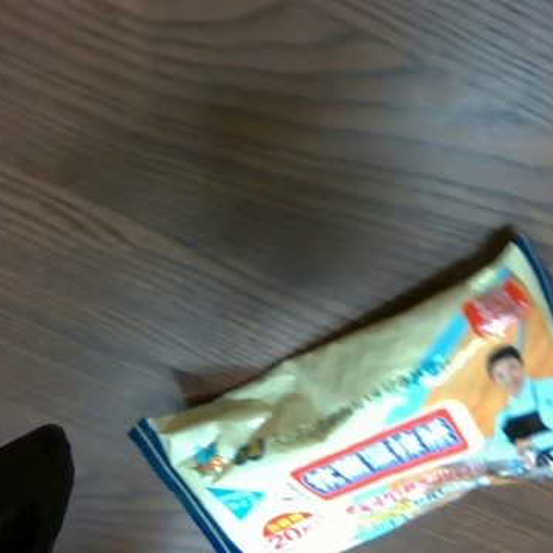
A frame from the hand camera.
Q: Distance from the end of the fingers to the snack pouch at column 429, row 409, please. (Unit: mm) Tell me briefly.
A: 165 mm in a straight line.
